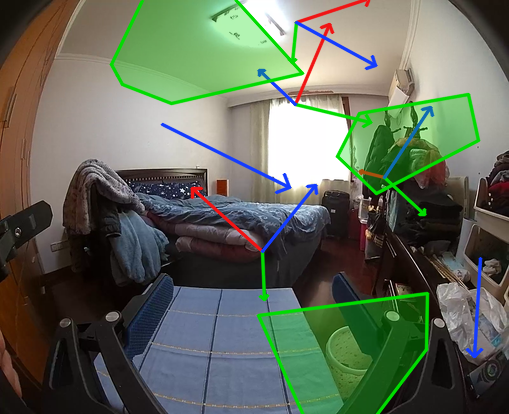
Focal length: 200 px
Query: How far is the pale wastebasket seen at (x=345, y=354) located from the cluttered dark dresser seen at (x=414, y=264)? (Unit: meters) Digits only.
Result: 0.45
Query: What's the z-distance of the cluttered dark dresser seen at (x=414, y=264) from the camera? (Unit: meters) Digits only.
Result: 0.57
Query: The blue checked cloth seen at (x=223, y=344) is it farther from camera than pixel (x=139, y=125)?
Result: No.
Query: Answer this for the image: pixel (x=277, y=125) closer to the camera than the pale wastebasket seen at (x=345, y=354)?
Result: No.
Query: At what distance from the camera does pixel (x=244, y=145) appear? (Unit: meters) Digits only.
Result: 3.70
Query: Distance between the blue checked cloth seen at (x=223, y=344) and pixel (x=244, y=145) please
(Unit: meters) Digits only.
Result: 3.72
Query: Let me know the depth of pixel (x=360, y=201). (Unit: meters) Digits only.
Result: 2.30
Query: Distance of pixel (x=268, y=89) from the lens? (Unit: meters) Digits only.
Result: 3.06
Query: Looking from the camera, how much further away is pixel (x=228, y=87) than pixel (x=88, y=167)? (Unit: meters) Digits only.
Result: 2.35
